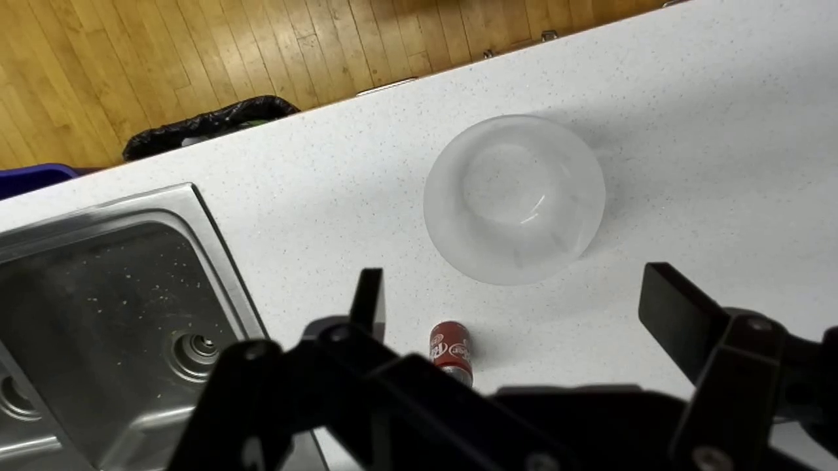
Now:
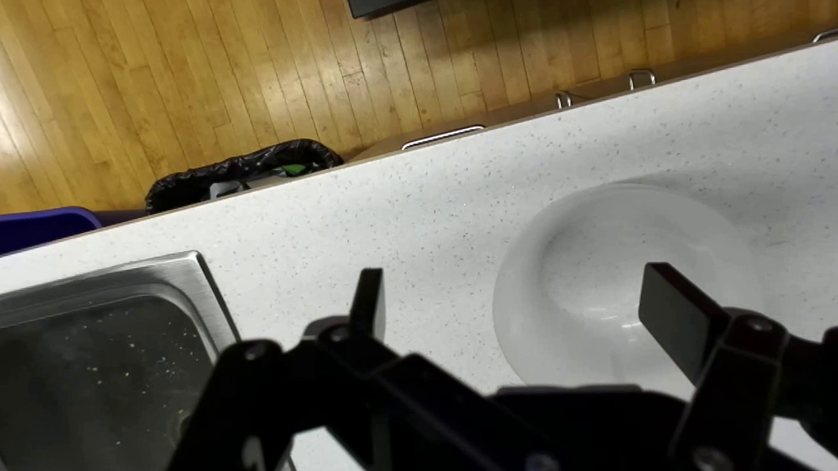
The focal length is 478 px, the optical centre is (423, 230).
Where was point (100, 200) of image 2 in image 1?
[63, 163]
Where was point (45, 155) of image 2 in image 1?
[3, 119]
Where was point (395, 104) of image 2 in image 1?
[347, 65]
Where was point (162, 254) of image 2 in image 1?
[162, 186]
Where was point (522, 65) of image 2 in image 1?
[462, 27]
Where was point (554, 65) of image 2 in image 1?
[491, 27]
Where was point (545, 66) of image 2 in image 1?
[482, 28]
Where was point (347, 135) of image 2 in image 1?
[304, 95]
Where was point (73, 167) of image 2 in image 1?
[33, 131]
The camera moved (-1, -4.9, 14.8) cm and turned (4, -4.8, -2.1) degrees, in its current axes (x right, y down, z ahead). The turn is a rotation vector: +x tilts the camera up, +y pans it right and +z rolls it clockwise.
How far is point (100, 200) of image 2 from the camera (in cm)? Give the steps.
Same point in image 1: (63, 163)
Lens distortion: small
With the camera's turn undone = (63, 163) rotated by (-4, 4.8, 2.1) degrees = (127, 188)
Shift in x = 127 − 100 = 27 px
Pixels from centre = 127 − 423 = -296 px
Depth = (focal length × move right − pixels from centre × move ahead) ÷ shift = (478 × (-1) − (-296) × 14.8) ÷ 27 = (-478 − (-4380.8)) ÷ 27 = 3902.8 ÷ 27 = 144.5 cm
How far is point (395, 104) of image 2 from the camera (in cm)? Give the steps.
Same point in image 1: (347, 65)
Lens distortion: small
With the camera's turn undone = (347, 65) rotated by (-4, 4.8, 2.1) degrees = (394, 101)
Shift in y = 101 − 104 = -3 px, too small to triangulate
Estimated depth ≈ 127.1 cm
